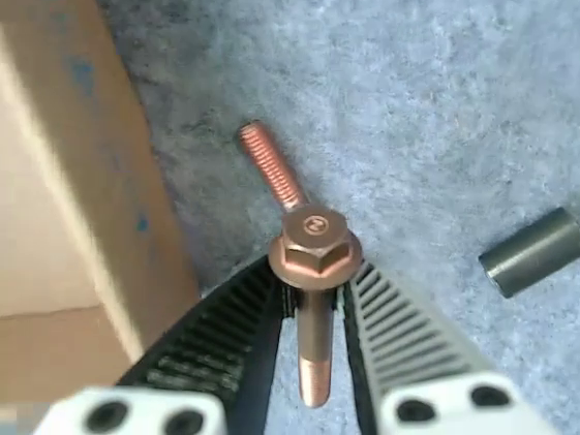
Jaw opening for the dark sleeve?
2 cm

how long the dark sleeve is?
3 cm

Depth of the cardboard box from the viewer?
11 cm

